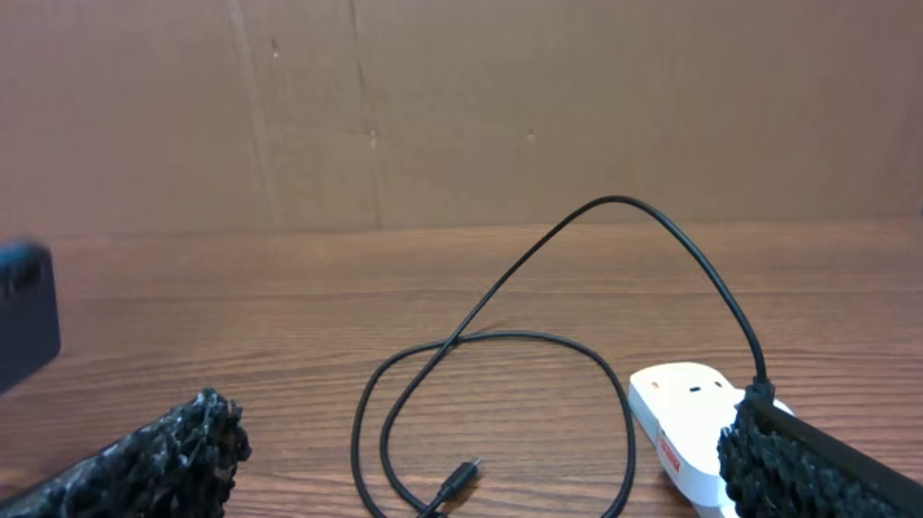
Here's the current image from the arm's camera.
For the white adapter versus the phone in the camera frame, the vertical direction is down.
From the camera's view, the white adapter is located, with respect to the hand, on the right.
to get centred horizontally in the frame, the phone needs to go right.
